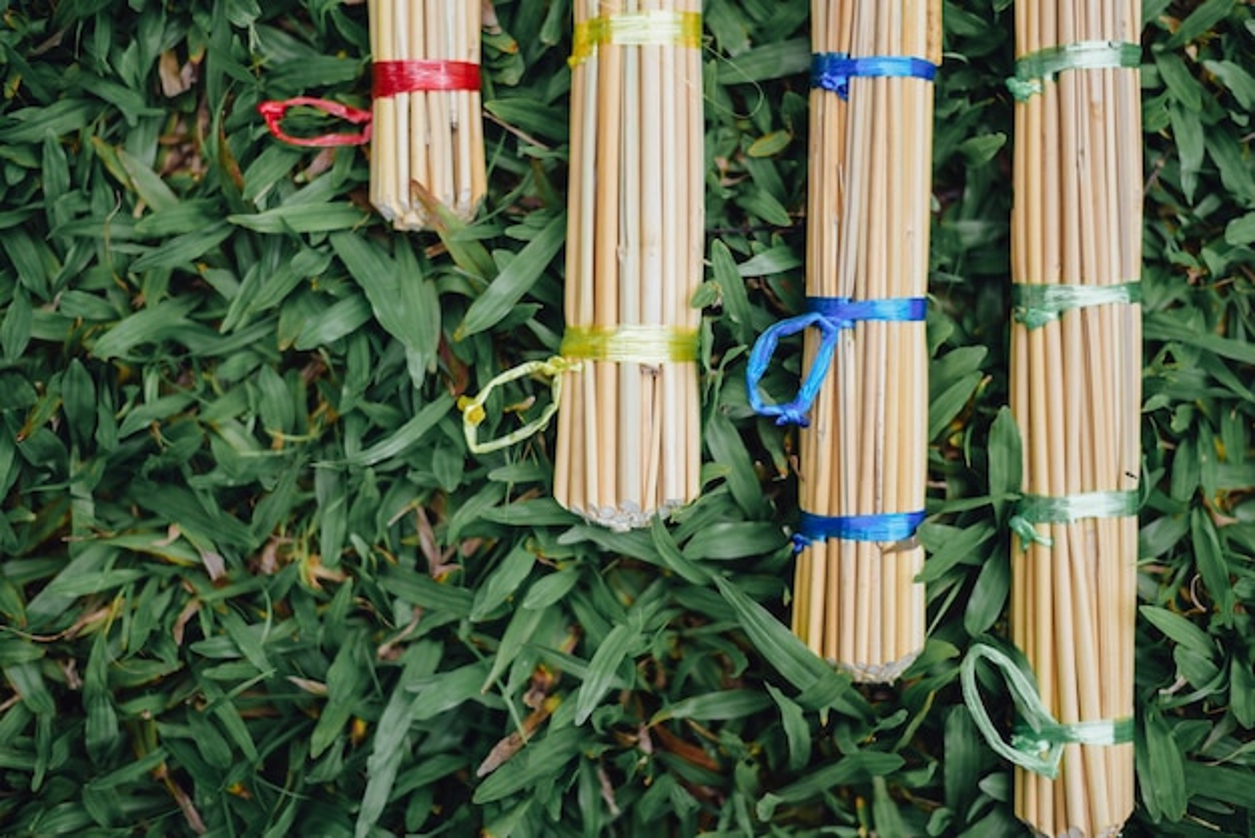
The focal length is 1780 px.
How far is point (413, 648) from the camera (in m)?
0.540
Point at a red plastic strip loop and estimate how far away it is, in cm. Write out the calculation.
Location: (321, 105)
Opposite edges: (257, 109), (369, 129)
Size in the image = sqrt((369 - 257)^2 + (129 - 109)^2) = 114 px
True size ≈ 3.4 cm
Depth = focal length * true size / size in the image = 1780 * 3.4 / 114 = 53.1 cm
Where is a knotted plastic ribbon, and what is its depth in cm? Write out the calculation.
Location: (572, 359)
Opposite edges: (462, 424), (694, 329)
Size in the image = sqrt((694 - 462)^2 + (424 - 329)^2) = 251 px
True size ≈ 7.2 cm
Depth = focal length * true size / size in the image = 1780 * 7.2 / 251 = 51.1 cm
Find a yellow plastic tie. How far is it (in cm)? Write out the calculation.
Location: (630, 343)
Opposite edges: (562, 343), (696, 345)
Size in the image = sqrt((696 - 562)^2 + (345 - 343)^2) = 134 px
True size ≈ 3.8 cm
Depth = focal length * true size / size in the image = 1780 * 3.8 / 134 = 50.5 cm
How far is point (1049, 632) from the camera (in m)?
0.517
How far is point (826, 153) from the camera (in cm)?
51.0
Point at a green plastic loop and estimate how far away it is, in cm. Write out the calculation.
Location: (528, 430)
Opposite edges: (466, 436), (578, 363)
Size in the image = sqrt((578 - 466)^2 + (436 - 363)^2) = 134 px
True size ≈ 3.9 cm
Depth = focal length * true size / size in the image = 1780 * 3.9 / 134 = 51.8 cm
